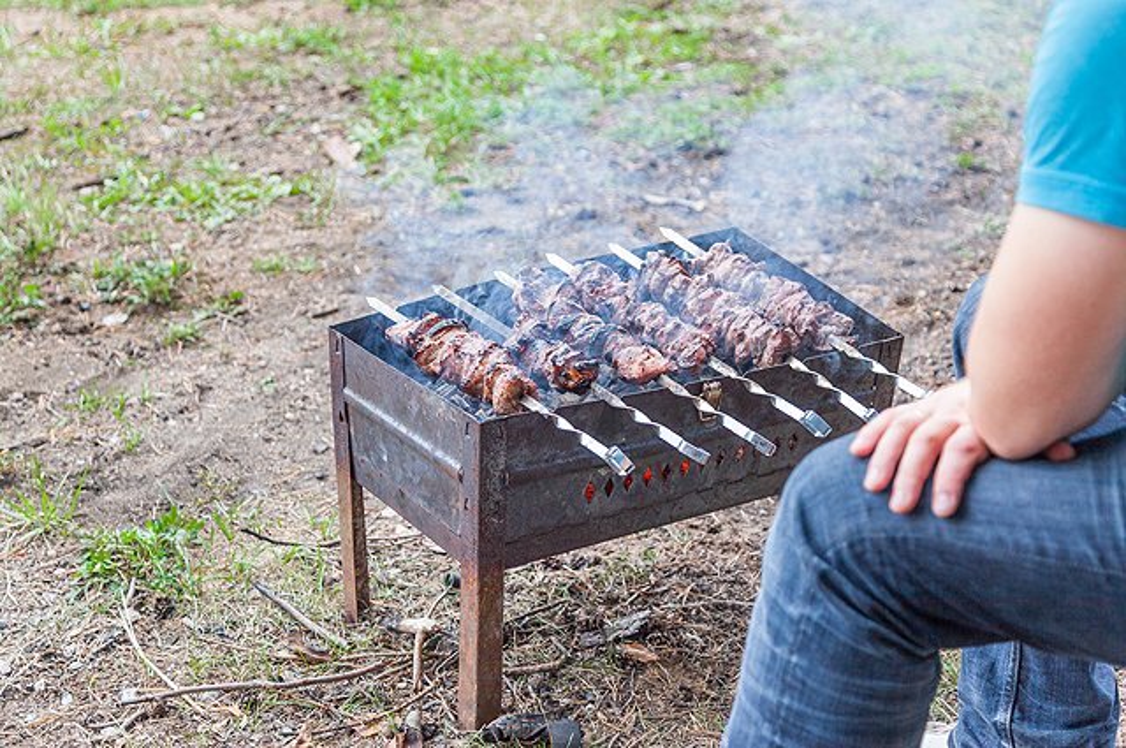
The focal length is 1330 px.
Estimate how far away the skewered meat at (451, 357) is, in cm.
341.8
